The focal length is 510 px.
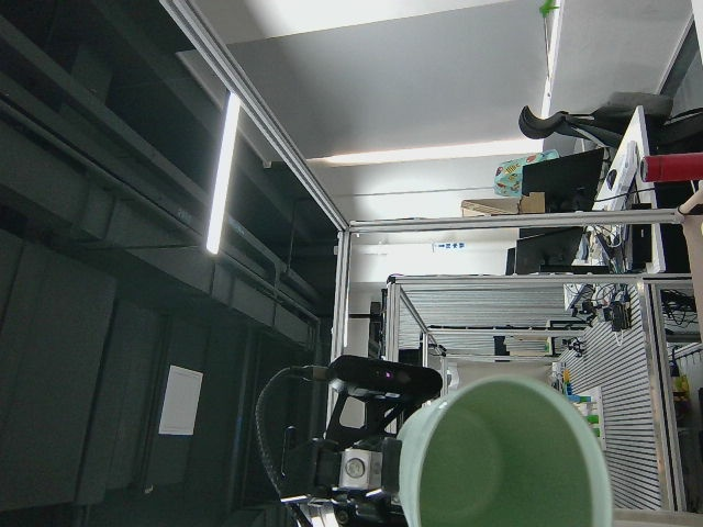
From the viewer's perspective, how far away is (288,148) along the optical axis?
1.056 m

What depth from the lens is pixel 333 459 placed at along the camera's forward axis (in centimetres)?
31.4

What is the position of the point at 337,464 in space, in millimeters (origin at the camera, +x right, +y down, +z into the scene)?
(-9, 125, 311)

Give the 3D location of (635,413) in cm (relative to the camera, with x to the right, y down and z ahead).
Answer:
(102.2, 54.8, 182.2)

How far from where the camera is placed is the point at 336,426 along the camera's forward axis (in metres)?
0.403

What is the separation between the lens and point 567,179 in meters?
2.059

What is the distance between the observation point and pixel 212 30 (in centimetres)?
79.8

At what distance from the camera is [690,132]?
7.067ft

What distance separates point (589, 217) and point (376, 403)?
111.6 cm

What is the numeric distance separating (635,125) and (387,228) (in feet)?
4.193

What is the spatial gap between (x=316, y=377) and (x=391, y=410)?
70 millimetres

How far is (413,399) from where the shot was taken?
0.403 metres

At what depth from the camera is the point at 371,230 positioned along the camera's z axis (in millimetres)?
1495

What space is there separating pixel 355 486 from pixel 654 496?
1.754m

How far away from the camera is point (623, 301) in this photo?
1.895m

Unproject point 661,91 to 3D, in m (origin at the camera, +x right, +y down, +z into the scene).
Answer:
(2.038, -1.118, 3.319)

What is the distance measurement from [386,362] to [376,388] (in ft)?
0.082
